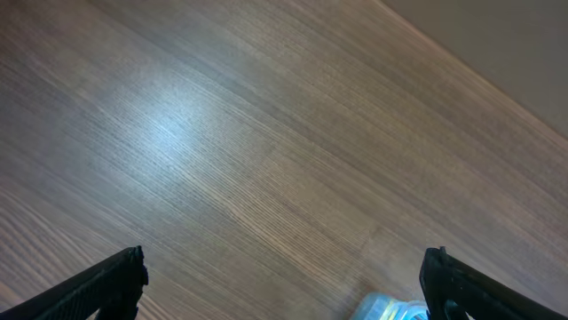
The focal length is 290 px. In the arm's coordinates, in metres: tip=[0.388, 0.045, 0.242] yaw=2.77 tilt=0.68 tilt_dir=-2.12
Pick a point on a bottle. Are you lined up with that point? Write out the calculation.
Bottle: pixel (382, 307)
Spot straight below the gripper: (253, 234)
Gap right in the image ≈ 0.153 m
Gap up in the image ≈ -0.082 m
Image right, in the arm's axes = (cos(yaw), sin(yaw)) = (cos(2.77), sin(2.77)) = (-0.932, 0.363)
Image up, in the arm's axes = (-sin(yaw), cos(yaw)) = (-0.363, -0.932)
Move = gap right · image right + gap up · image up = 0.153 · (-0.932, 0.363) + (-0.082) · (-0.363, -0.932) = (-0.113, 0.132) m
Target = tip + move = (0.388, 0.045) + (-0.113, 0.132) = (0.275, 0.177) m
Length of the move = √((-0.113)² + 0.132²) = 0.174 m
Lined up (within 0.02 m)? 0.174 ≥ 0.02, so no
